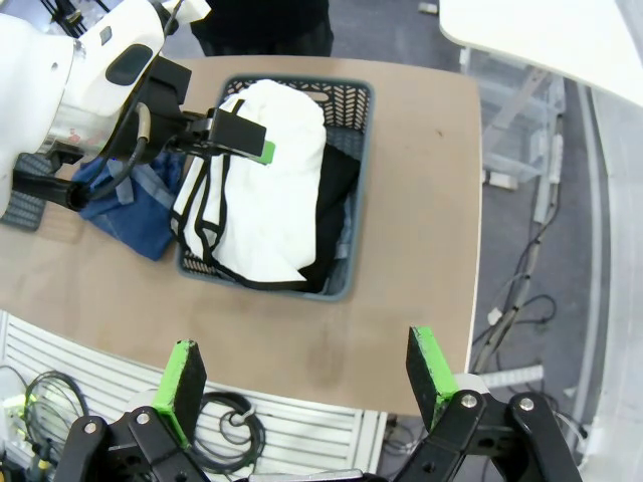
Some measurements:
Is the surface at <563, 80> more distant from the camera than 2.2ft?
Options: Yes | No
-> Yes
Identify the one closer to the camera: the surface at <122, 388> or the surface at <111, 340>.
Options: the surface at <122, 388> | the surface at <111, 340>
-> the surface at <111, 340>
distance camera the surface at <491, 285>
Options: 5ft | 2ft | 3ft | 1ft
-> 5ft
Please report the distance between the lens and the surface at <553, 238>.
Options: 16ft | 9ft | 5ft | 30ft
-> 5ft
